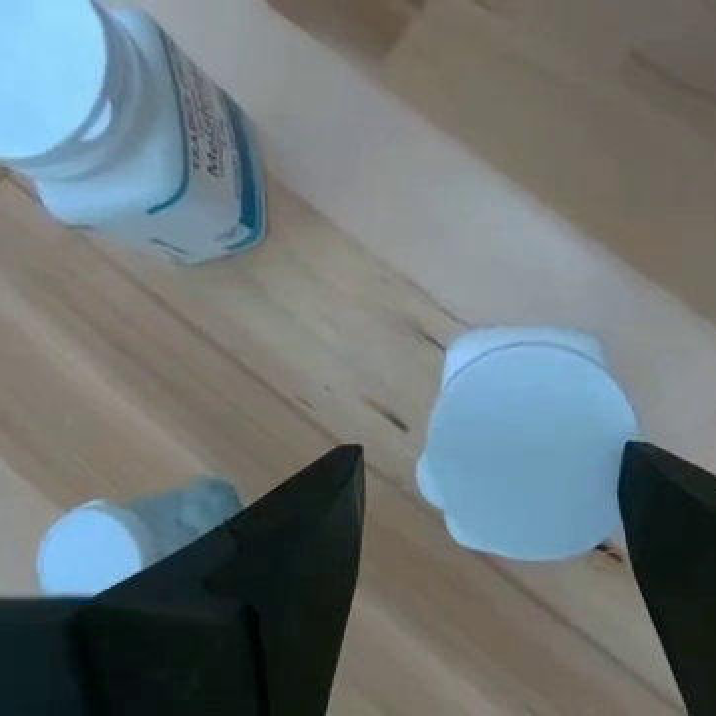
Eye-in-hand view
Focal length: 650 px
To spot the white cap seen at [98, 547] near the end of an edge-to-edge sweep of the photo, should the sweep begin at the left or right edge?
Right

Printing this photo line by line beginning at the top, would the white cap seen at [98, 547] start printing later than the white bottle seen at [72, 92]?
Yes

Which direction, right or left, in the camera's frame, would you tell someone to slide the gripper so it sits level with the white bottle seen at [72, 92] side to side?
Left

